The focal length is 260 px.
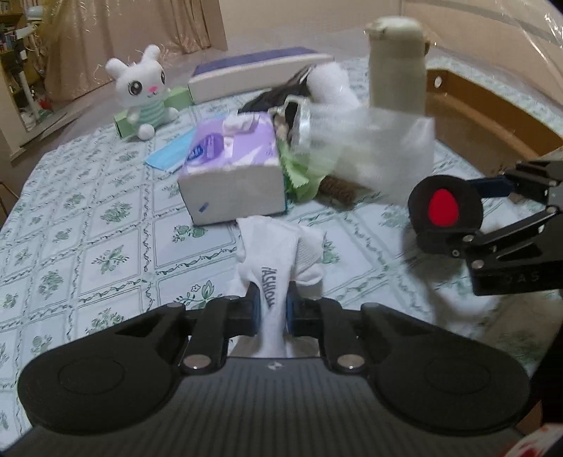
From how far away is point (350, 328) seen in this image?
7.4 centimetres

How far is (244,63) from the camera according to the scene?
0.58m

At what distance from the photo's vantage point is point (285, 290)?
0.434ft

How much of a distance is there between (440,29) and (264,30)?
1101 mm

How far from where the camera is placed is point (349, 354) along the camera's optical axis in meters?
0.06

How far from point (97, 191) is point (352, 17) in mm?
1690

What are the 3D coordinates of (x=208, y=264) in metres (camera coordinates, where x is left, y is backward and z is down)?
(0.061, -0.233, 0.037)

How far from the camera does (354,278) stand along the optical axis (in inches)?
8.05

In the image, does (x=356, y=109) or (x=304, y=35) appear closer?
(x=356, y=109)

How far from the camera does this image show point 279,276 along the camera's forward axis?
0.14 m

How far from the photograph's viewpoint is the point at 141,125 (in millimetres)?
455

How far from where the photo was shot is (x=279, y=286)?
133 mm

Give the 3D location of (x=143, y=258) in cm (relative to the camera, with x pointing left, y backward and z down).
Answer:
(13.6, -24.6, 3.6)

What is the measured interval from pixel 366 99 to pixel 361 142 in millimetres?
284

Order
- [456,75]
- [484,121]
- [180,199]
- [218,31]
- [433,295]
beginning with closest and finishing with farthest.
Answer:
[433,295]
[180,199]
[484,121]
[456,75]
[218,31]

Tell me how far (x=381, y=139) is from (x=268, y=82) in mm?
424

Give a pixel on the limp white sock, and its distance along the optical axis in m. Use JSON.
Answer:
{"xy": [278, 253], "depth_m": 0.140}
